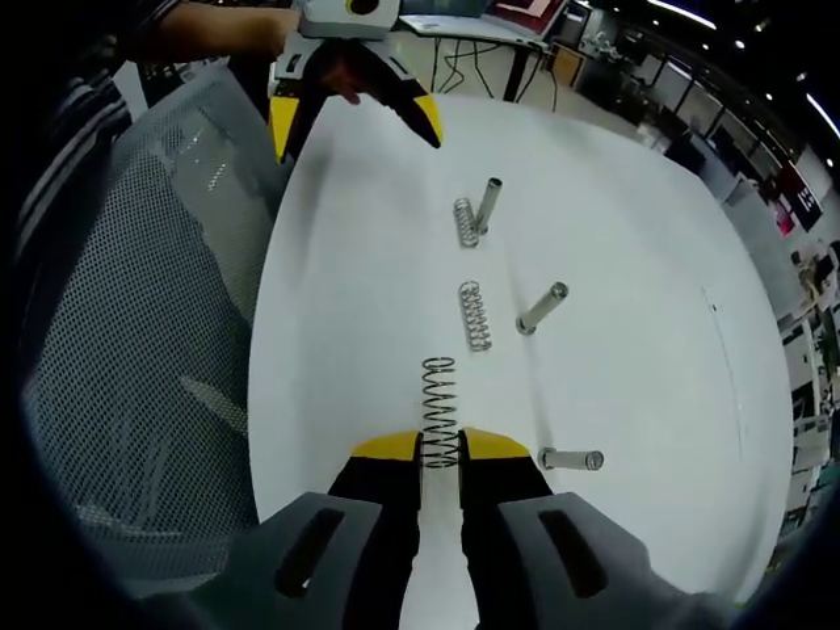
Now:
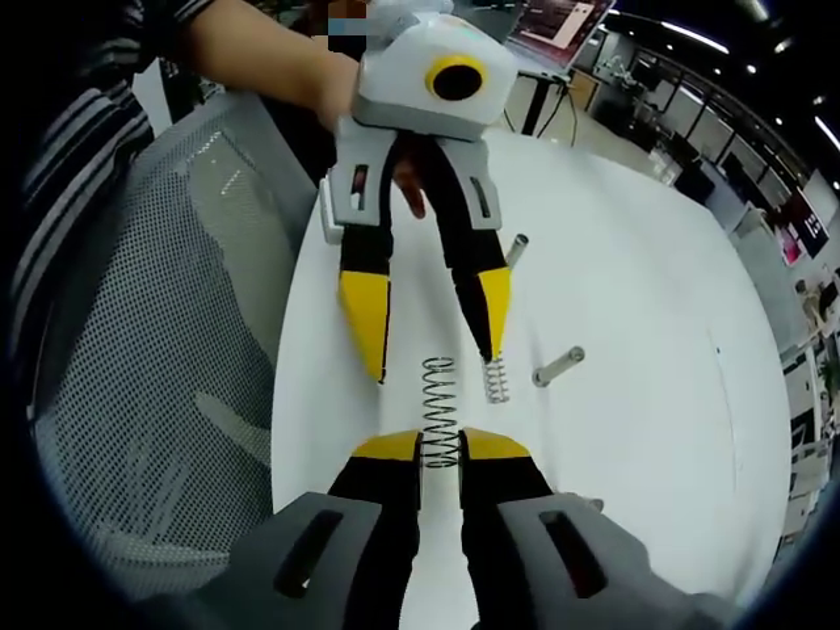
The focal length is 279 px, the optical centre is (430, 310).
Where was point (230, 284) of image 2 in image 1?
[209, 253]
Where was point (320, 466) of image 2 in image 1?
[298, 426]
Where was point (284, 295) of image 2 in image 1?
[263, 263]
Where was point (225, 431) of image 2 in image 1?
[206, 399]
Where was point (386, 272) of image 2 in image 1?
moved
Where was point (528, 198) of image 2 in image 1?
[506, 157]
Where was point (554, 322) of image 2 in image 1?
[536, 270]
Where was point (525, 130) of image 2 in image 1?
[506, 98]
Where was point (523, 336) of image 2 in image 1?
[503, 284]
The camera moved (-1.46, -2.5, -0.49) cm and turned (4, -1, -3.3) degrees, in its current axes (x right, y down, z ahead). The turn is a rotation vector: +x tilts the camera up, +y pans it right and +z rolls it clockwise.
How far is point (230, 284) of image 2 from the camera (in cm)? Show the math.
Match in image 1: (209, 253)
Lens distortion: too large to triangulate
Depth by eye ~ 19.1 cm
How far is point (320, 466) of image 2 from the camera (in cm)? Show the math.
Match in image 1: (298, 426)
Lens distortion: too large to triangulate
Depth by eye ~ 16.2 cm
